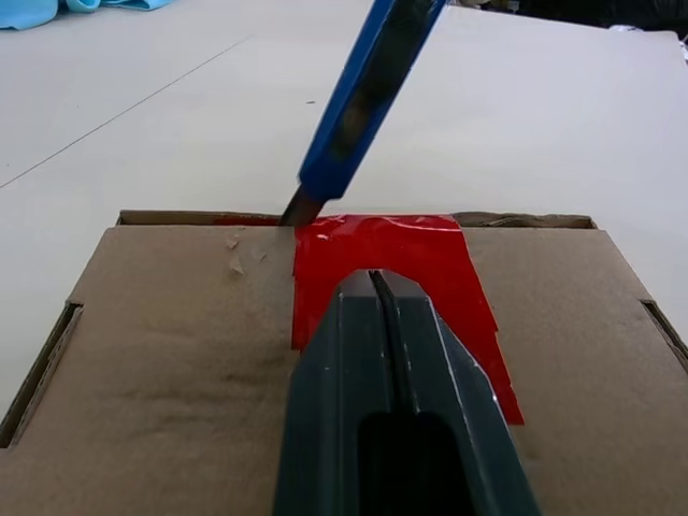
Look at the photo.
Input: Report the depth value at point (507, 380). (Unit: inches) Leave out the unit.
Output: 3.6
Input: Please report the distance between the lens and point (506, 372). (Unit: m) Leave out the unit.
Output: 0.093
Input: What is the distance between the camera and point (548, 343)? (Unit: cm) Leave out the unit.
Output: 10.1
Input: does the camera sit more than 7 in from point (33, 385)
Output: No
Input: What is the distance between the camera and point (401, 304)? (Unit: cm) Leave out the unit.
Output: 7.4
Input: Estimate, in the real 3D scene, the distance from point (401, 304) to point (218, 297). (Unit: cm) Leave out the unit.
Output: 5.2
